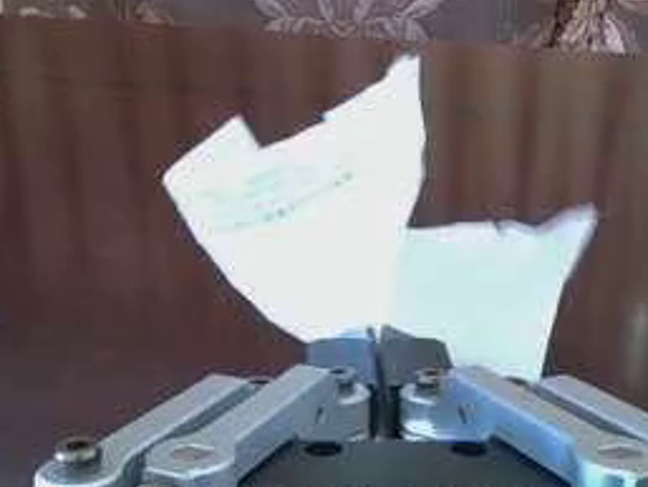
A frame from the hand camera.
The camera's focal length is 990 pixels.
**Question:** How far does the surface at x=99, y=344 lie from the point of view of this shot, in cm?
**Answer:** 26.2 cm.

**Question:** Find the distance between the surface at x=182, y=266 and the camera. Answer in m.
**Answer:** 0.291 m.

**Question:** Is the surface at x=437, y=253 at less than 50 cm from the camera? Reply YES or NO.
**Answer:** YES.

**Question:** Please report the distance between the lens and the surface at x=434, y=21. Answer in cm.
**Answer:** 131.9 cm.

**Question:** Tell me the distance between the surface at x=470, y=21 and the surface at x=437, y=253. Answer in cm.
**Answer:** 109.4 cm.

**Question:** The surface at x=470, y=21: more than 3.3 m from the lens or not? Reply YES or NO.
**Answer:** NO.

